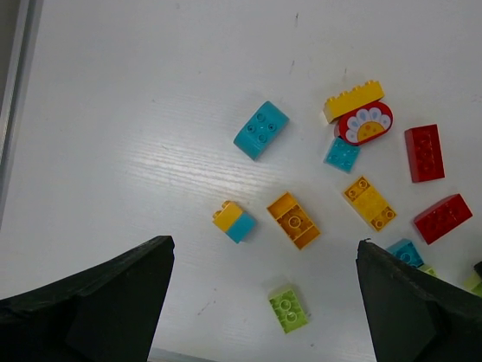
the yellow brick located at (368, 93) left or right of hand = right
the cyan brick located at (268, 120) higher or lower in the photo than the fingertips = higher
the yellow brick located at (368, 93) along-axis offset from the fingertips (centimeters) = 26.0
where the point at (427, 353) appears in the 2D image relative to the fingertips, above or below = below
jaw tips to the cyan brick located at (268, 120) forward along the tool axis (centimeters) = 22.9
